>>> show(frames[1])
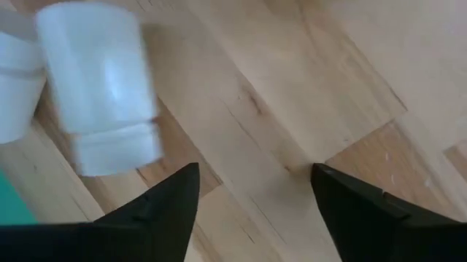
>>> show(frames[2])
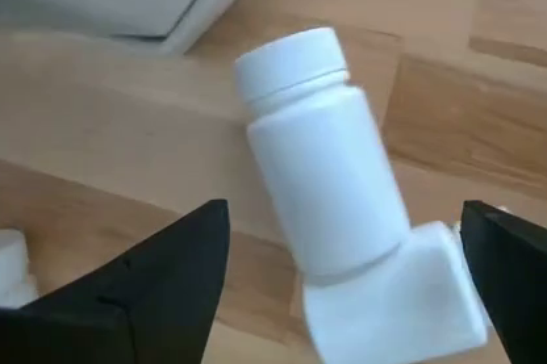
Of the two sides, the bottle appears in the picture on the right.
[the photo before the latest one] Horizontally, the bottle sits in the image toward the left.
